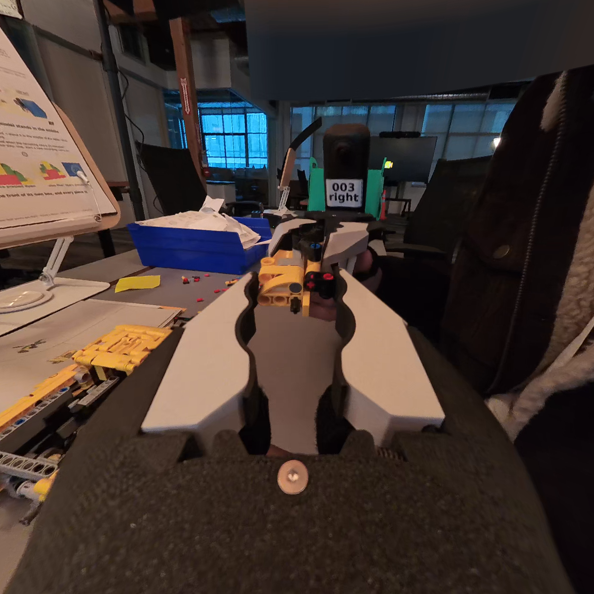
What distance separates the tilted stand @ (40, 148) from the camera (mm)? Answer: 419 mm
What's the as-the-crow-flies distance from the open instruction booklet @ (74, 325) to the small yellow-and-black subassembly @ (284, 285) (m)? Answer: 0.418 m
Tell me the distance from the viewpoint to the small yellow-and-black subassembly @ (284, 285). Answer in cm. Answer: 12.9 cm
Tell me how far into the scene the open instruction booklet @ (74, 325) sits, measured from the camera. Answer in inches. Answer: 15.3 in
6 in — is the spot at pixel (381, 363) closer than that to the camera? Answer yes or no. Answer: yes
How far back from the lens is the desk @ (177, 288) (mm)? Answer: 528 mm
